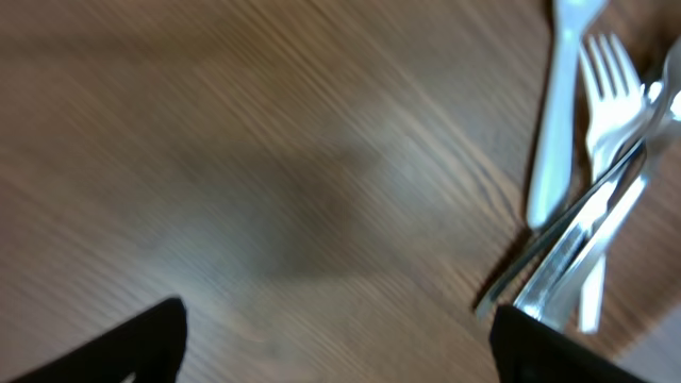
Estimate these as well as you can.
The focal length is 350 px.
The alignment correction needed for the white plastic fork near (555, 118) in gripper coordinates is 11.3 centimetres to the right and 2.8 centimetres up.
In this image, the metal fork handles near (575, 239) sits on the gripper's right.
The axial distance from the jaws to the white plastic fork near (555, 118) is 10.8 centimetres.
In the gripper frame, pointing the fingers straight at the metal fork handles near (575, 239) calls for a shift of 13.2 centimetres to the right and 3.7 centimetres down.
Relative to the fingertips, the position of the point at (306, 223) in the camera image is higher.
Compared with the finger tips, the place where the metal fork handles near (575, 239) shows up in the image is higher.
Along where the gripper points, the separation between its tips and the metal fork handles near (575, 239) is 9.2 centimetres.
